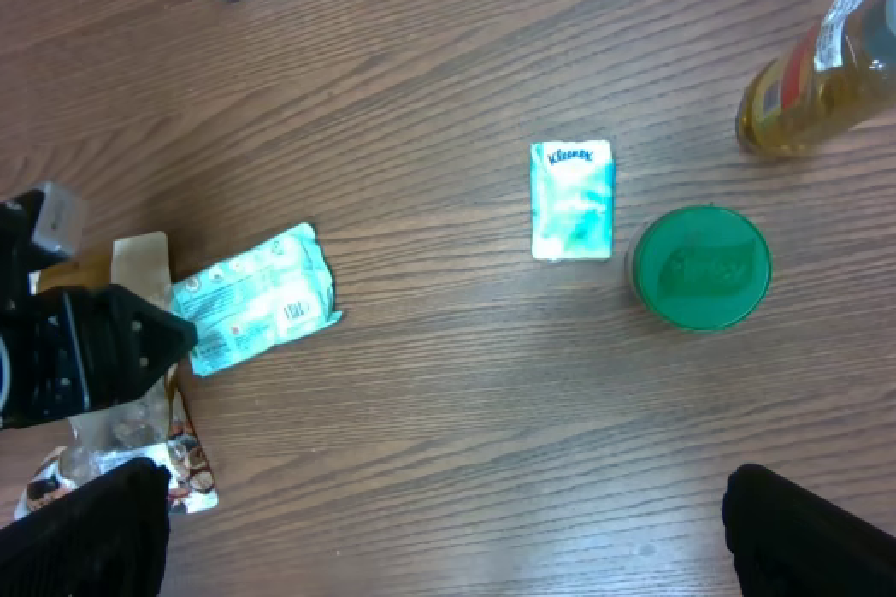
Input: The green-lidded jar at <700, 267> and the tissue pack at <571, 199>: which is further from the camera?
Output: the tissue pack
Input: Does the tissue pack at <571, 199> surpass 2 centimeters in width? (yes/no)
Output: yes
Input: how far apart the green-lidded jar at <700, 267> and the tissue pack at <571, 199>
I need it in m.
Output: ~0.096 meters
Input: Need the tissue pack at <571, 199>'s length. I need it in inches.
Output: ~2.9 inches
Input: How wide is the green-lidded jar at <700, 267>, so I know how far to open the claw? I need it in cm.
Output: ~6.9 centimeters
